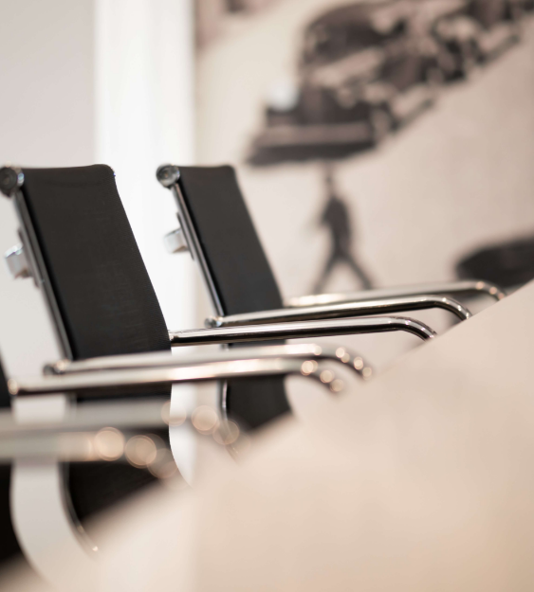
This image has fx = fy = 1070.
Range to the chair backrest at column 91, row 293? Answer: It's roughly 1.66 m from the lens.
